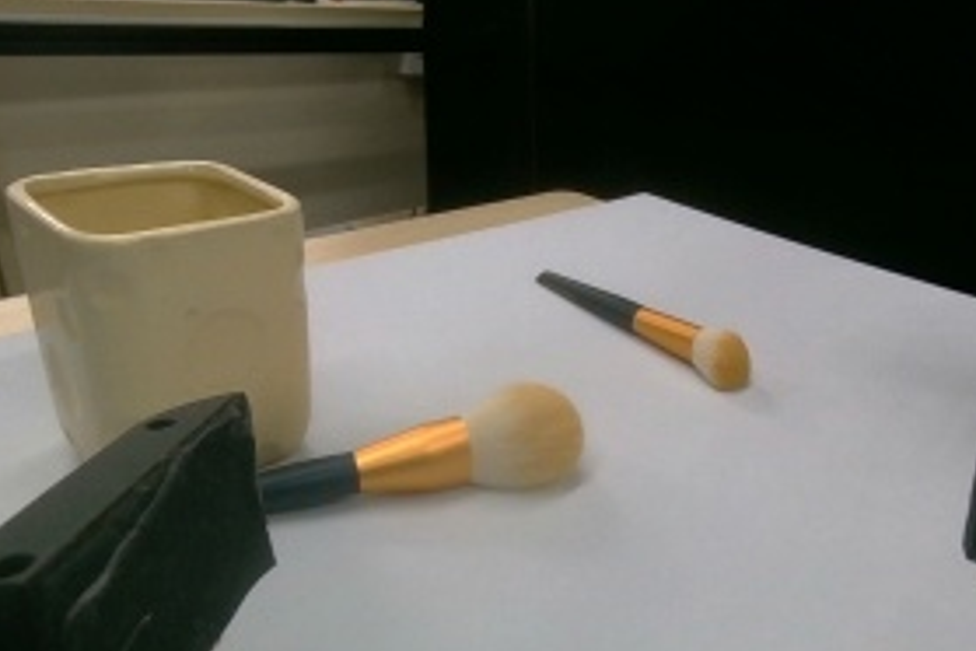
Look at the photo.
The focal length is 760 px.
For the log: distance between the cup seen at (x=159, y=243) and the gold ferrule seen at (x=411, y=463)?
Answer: approximately 121mm
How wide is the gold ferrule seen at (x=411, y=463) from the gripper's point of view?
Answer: approximately 22mm
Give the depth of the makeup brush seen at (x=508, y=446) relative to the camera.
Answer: approximately 306mm
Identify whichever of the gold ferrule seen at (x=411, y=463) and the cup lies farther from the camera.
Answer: the gold ferrule
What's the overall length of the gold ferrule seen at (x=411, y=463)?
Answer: approximately 45mm
